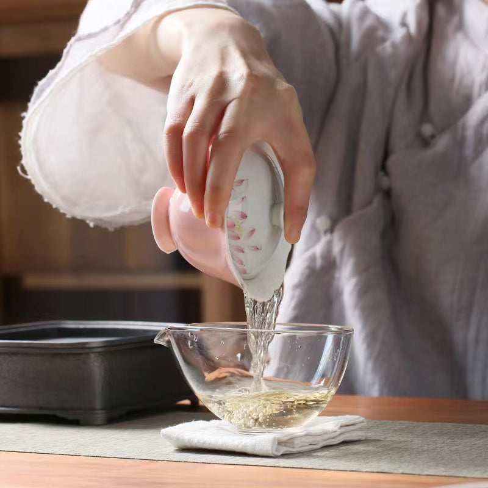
Tell me the actual length of the white folded cloth. Report lengths in cm.
Answer: 12
What distance is the white folded cloth from the camera at? Report lengths in cm.
Answer: 76
